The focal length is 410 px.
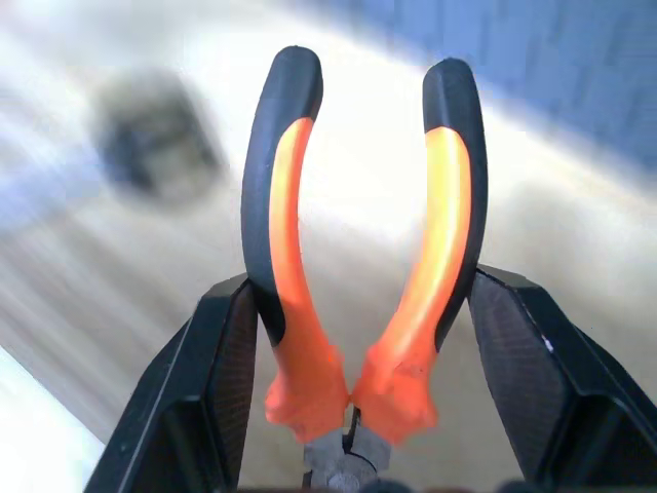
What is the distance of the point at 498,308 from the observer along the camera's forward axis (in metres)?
0.083

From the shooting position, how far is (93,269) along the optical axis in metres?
0.186

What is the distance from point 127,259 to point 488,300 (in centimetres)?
16.2

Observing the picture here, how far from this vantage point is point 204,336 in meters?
0.070

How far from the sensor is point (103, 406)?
16.4 cm

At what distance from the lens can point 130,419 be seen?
60 millimetres

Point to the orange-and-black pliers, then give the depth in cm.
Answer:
(433, 236), 8.5 cm

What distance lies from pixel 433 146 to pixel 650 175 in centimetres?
17.2

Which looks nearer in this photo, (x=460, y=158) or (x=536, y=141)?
(x=460, y=158)

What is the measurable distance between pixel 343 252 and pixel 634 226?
0.140 metres

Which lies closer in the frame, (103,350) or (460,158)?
(460,158)

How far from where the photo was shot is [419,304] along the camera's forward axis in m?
0.086

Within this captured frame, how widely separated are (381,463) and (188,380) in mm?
51

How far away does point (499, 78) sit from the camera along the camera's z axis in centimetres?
21.0

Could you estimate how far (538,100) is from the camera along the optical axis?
20.5 centimetres

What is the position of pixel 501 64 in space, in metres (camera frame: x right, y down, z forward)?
(0.092, -0.094, 0.207)

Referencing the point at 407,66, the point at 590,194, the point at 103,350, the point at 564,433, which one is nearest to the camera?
the point at 564,433

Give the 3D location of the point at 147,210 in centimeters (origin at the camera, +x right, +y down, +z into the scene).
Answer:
(-8.6, -1.8, 19.7)
